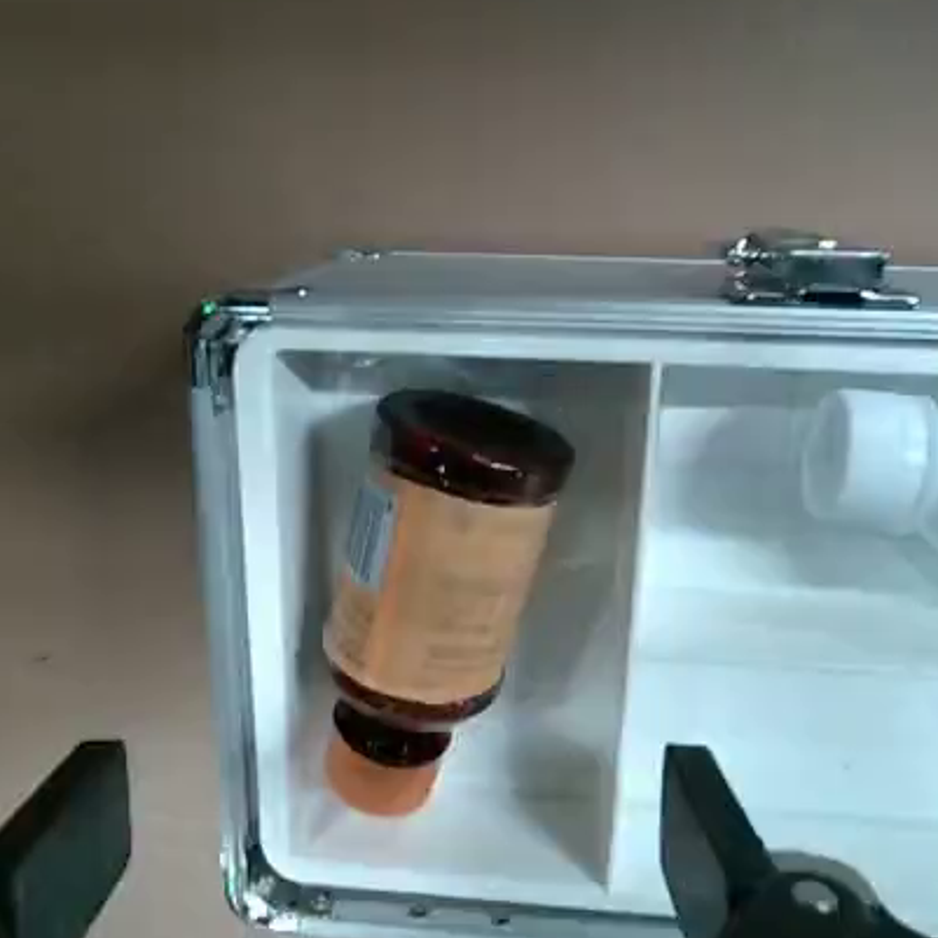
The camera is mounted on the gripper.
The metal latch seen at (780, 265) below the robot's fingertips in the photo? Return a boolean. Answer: False
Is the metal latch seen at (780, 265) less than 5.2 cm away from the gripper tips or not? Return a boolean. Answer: False
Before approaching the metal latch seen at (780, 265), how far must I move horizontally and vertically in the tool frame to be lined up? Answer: Right by 7.1 cm / up by 8.6 cm
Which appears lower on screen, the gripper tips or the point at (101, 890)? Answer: The point at (101, 890)
